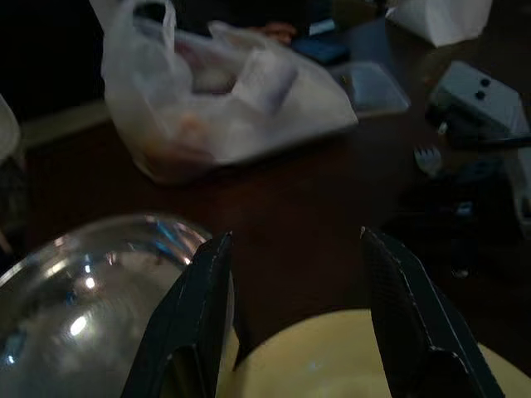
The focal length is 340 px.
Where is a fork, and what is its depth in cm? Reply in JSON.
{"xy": [428, 160], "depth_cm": 35.0}
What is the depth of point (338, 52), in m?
0.580
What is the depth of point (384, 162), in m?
0.369
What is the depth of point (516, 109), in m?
0.210
